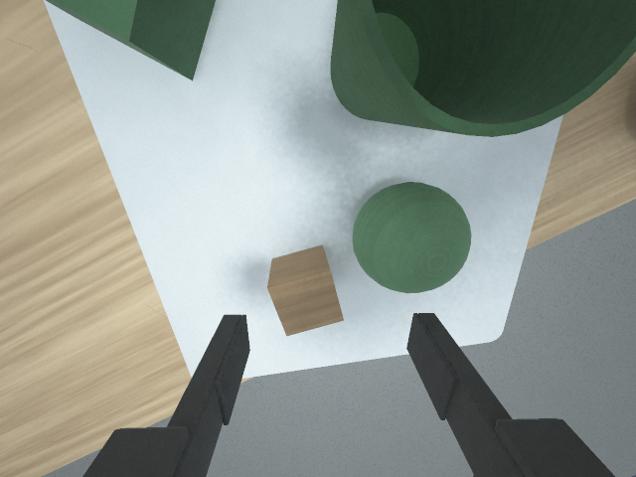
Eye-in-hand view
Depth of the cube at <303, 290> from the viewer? 146 millimeters.
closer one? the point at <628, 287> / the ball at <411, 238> The ball at <411, 238>.
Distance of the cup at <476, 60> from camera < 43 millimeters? No.
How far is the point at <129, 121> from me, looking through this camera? 138 millimeters.
